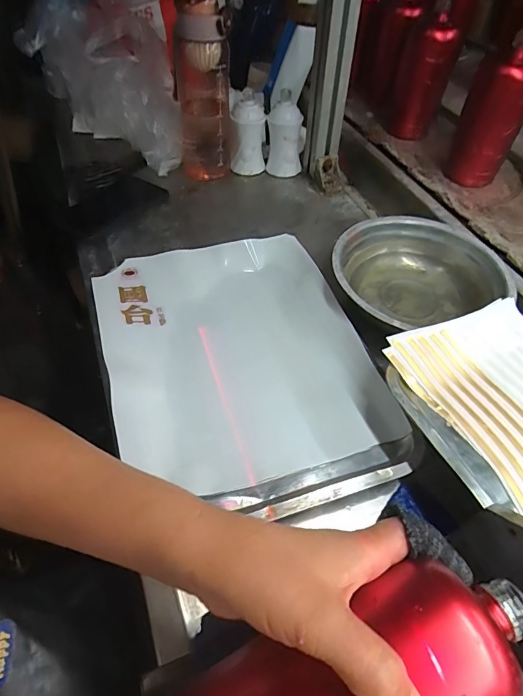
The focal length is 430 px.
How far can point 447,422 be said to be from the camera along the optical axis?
37.6 centimetres

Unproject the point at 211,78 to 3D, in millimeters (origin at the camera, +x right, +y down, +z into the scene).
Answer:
(-72, -387, 615)

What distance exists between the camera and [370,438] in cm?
40.6

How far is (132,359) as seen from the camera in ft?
1.45

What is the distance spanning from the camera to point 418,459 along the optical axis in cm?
37.4

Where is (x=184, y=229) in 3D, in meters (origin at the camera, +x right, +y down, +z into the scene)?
(-0.106, -0.164, 0.593)

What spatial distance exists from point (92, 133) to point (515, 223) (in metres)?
0.73

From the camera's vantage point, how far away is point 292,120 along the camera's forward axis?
0.67 m

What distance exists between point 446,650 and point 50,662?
0.24 metres

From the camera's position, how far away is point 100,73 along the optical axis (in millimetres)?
664

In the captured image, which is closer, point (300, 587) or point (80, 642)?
point (300, 587)

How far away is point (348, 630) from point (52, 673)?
0.724 ft

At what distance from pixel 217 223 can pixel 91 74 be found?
0.33 m

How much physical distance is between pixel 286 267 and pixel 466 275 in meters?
0.22

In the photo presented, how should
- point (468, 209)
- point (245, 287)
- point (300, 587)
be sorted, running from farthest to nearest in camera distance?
point (468, 209)
point (245, 287)
point (300, 587)

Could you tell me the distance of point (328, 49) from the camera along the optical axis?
1.869 ft

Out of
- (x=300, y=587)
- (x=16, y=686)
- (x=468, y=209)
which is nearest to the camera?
(x=300, y=587)

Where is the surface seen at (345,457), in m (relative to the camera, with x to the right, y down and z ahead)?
(0.077, 0.100, 0.393)

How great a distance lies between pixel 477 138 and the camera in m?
0.63

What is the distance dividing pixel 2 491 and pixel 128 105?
63.4cm

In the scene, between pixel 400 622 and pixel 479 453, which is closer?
pixel 400 622

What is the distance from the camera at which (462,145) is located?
2.129 feet

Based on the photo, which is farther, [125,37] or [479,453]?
[125,37]
